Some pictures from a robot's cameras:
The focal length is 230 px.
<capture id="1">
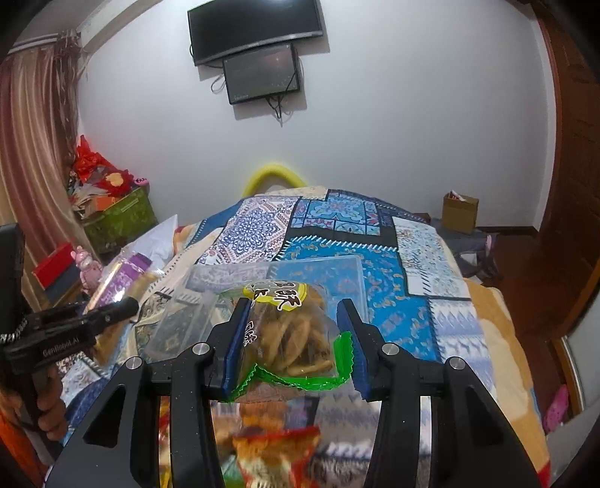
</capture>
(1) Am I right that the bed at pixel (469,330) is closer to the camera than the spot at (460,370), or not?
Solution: No
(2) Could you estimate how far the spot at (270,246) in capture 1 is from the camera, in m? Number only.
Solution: 0.468
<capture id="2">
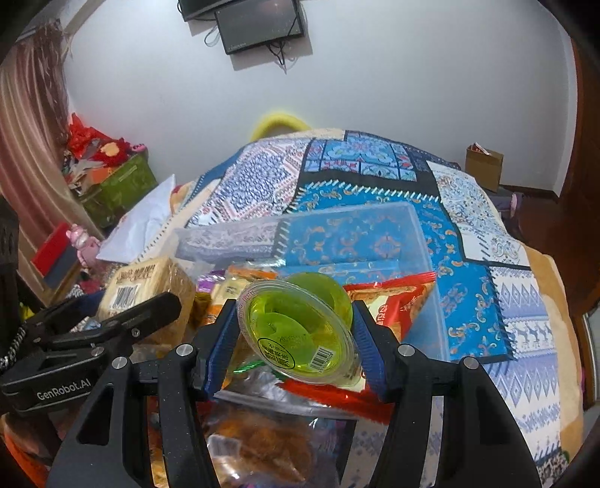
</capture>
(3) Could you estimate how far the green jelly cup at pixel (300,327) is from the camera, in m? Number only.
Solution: 0.102
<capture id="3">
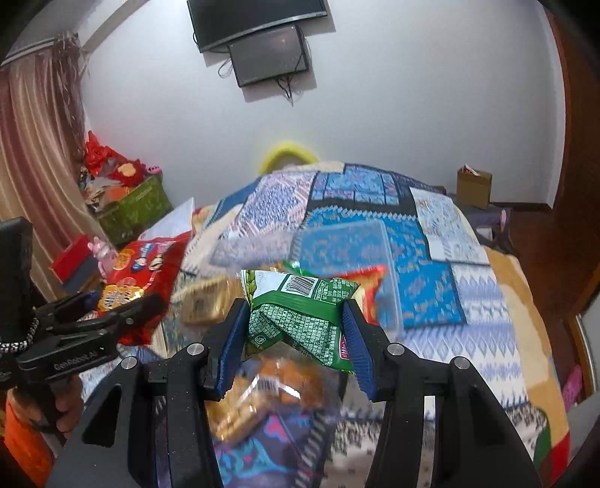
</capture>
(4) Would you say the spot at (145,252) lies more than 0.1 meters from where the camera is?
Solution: Yes
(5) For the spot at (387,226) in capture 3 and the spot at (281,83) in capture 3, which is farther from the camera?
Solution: spot at (281,83) in capture 3
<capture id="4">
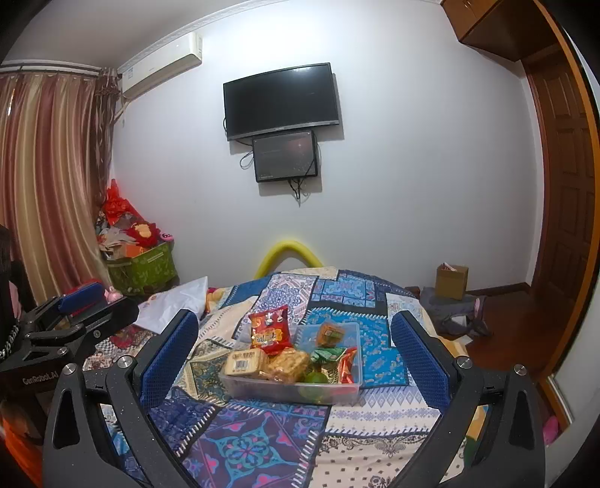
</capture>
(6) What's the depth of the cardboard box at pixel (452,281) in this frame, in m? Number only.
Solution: 1.127
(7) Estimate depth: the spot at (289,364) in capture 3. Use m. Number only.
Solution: 0.201
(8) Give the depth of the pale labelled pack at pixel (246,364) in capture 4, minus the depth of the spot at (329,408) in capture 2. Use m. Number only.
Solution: 0.273
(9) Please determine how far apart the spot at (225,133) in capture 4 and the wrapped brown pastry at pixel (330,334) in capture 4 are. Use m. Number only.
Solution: 1.487
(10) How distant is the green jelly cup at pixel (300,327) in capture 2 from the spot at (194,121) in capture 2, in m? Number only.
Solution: 1.436
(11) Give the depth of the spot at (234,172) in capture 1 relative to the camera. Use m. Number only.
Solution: 1.348
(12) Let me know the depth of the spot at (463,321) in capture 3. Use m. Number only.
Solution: 0.214
